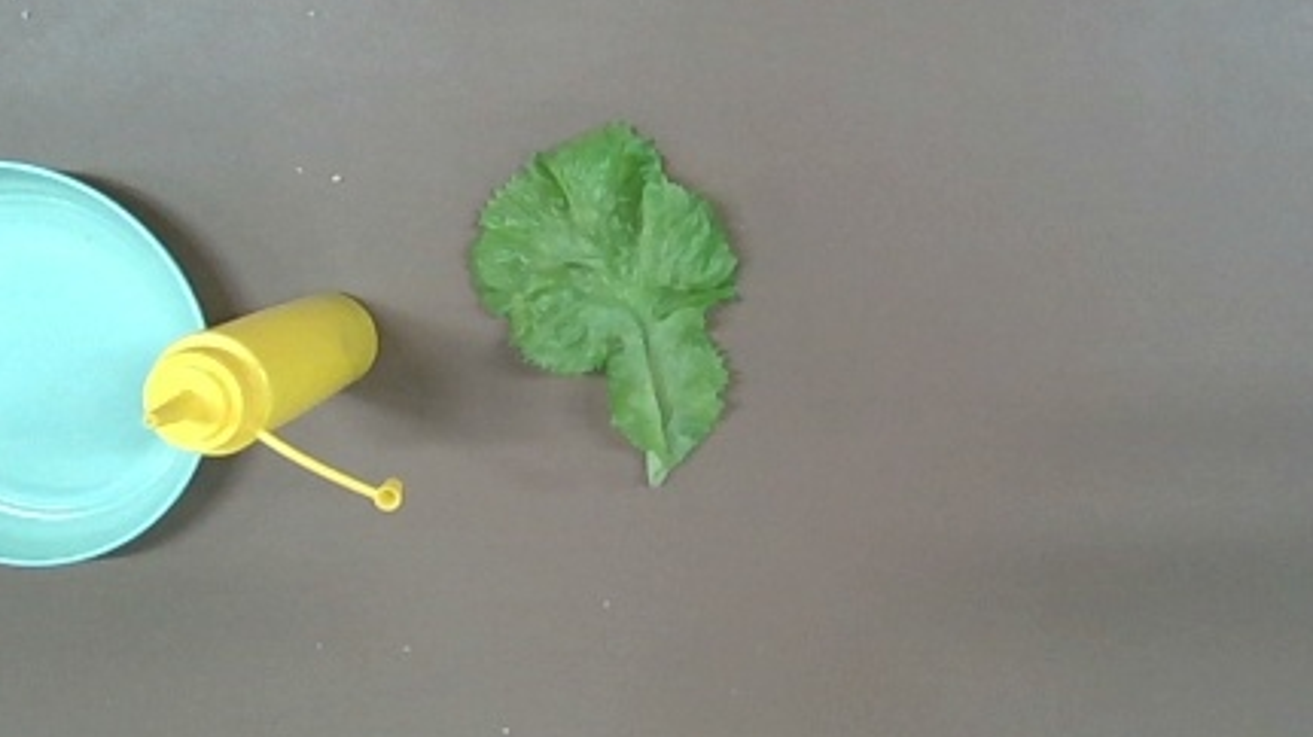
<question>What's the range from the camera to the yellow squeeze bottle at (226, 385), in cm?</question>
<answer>43.0 cm</answer>
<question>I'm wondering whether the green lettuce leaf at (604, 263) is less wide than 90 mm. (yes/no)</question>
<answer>no</answer>
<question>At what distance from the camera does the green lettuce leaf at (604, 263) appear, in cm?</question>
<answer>55.8 cm</answer>
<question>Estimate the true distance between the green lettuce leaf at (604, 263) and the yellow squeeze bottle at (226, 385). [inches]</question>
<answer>7.4 in</answer>
